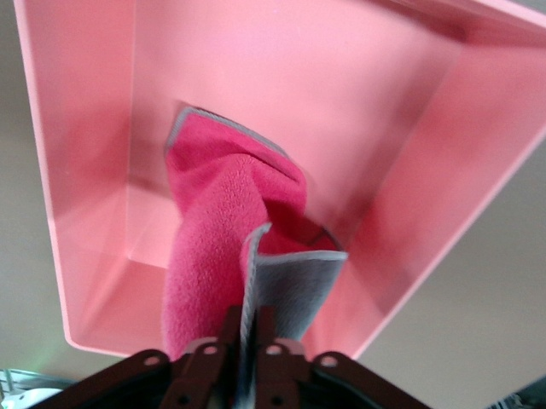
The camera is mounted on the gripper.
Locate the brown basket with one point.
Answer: brown basket not found
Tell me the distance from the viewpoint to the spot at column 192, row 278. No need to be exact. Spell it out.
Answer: seventeen centimetres
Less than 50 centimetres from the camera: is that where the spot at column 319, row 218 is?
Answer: yes
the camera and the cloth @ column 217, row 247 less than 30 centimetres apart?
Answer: yes
